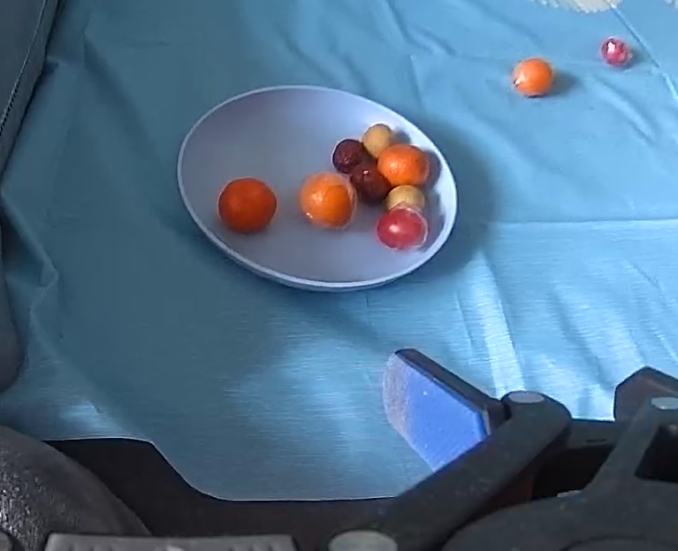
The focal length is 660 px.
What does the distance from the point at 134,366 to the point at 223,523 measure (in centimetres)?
10.3

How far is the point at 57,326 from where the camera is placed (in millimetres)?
354

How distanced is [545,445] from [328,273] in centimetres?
33.5

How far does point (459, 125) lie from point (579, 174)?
11.4 cm

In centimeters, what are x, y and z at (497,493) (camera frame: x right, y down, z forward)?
(2.2, 2.8, 8.1)

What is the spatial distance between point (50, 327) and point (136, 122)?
20.8cm

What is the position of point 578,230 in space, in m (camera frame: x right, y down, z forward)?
(0.190, -0.030, 0.493)

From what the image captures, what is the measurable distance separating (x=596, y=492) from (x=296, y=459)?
289mm

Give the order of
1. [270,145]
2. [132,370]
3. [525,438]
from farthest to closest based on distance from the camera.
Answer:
[270,145]
[132,370]
[525,438]

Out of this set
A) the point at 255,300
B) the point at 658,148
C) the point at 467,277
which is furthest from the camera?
the point at 658,148

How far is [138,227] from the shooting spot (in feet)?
1.376

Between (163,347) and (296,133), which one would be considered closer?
(163,347)

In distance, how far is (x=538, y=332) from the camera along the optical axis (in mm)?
427

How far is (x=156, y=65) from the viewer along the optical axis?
0.536 m

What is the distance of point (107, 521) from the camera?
0.874ft

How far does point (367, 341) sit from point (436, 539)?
0.332 meters

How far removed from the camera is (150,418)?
342 mm

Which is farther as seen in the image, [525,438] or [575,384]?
[575,384]

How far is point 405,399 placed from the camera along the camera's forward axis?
14.0 centimetres

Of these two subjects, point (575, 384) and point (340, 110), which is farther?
point (340, 110)

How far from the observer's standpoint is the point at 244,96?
1.603 feet

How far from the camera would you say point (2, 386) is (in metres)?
0.307

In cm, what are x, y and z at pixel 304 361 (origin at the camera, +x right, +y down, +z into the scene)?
(-1.9, 5.0, 38.5)
